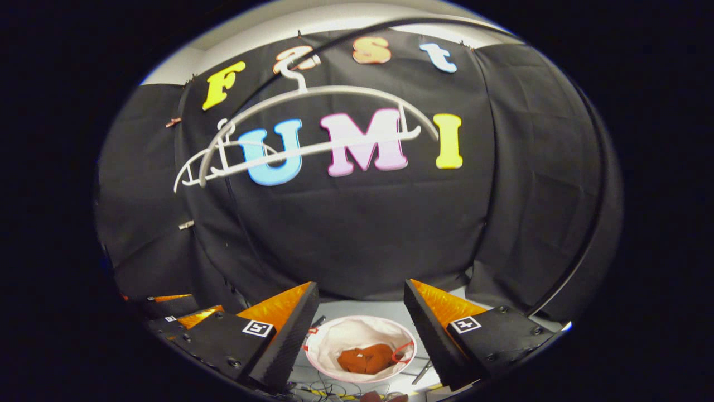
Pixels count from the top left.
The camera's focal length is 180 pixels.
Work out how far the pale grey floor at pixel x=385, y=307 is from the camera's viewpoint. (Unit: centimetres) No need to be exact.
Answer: Close to 100 cm.
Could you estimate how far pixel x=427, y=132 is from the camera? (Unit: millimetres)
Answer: It's 665 mm away.
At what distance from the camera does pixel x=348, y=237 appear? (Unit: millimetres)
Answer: The depth is 798 mm.
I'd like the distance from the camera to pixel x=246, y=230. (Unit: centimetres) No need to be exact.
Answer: Approximately 77 cm.
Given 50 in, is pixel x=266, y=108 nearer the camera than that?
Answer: yes
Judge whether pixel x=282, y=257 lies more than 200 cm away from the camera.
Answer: no
